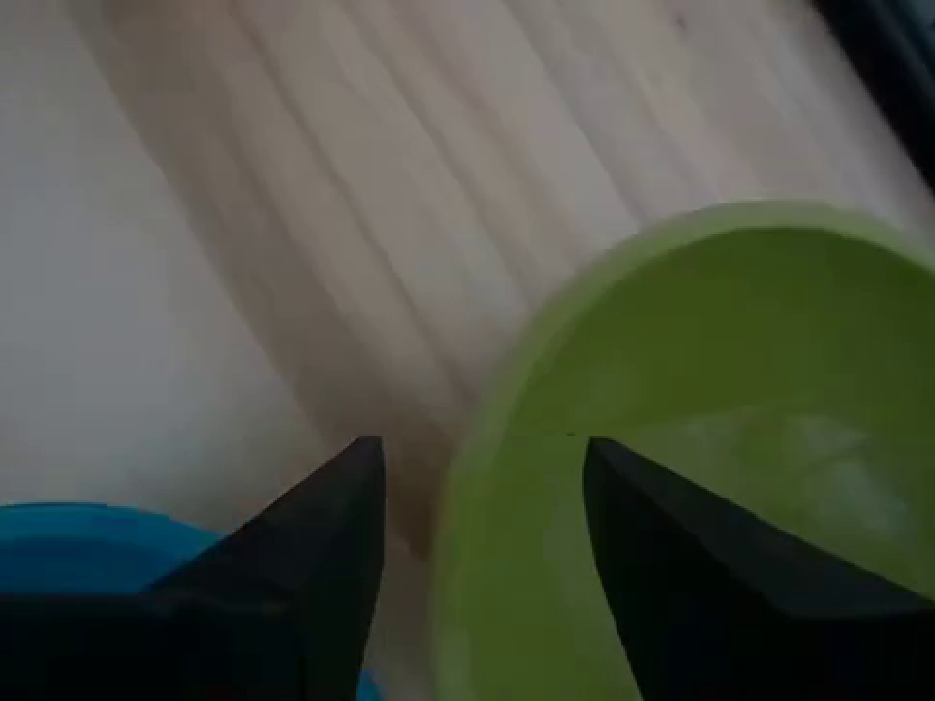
shift to point the jaws at the blue bowl @ 12,546: 9.0 cm to the left, 2.2 cm down.
